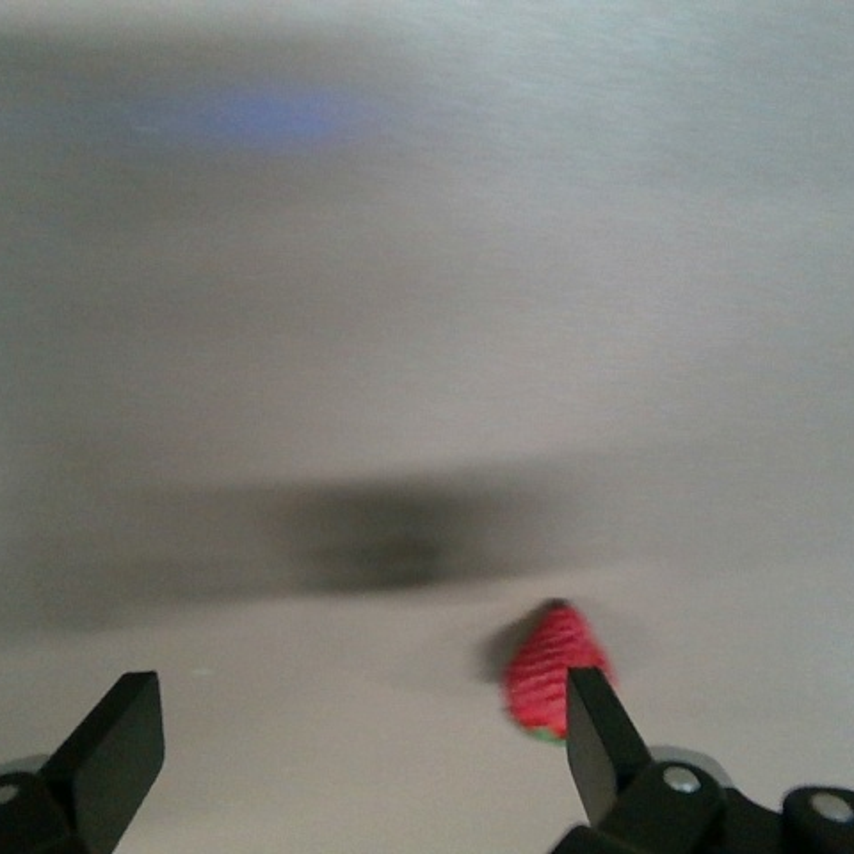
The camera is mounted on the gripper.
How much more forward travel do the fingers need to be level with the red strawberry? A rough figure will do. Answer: About 3 centimeters along the axis.
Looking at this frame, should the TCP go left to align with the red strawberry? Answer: no
